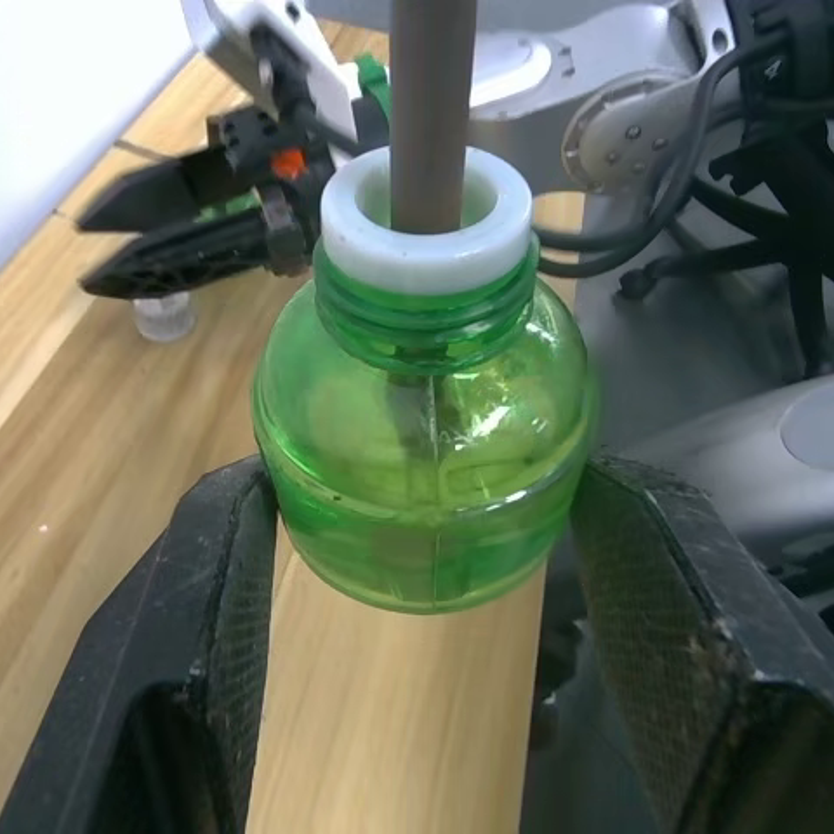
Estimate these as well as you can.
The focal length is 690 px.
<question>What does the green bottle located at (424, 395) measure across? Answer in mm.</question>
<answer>I'd say 42 mm.</answer>
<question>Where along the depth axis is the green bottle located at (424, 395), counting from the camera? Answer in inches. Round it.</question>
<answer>I'd say 3 in.</answer>
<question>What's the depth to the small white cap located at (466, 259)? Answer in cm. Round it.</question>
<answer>The depth is 7 cm.</answer>
